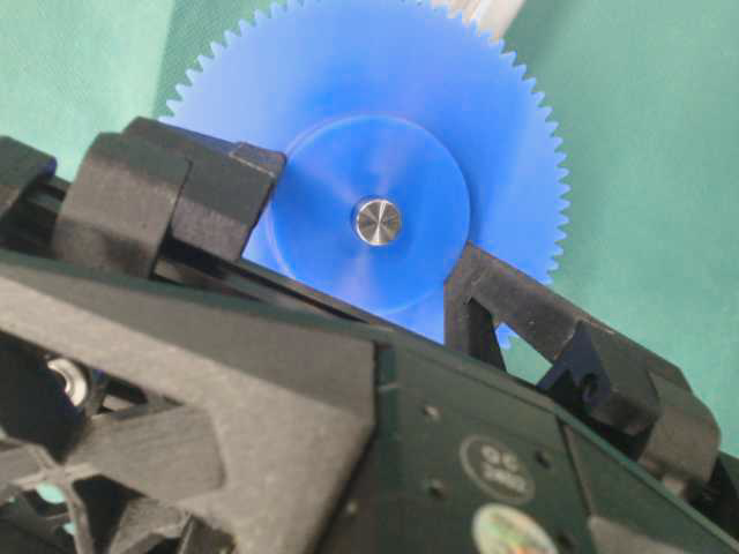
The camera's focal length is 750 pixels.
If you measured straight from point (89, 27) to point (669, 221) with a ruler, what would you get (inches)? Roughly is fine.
8 in
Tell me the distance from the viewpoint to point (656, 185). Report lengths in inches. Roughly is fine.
9 in
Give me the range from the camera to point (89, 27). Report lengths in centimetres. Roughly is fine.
24 cm
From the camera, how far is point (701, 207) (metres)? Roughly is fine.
0.24 m
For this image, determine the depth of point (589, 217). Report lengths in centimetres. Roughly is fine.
24 cm
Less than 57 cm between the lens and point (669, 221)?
Yes
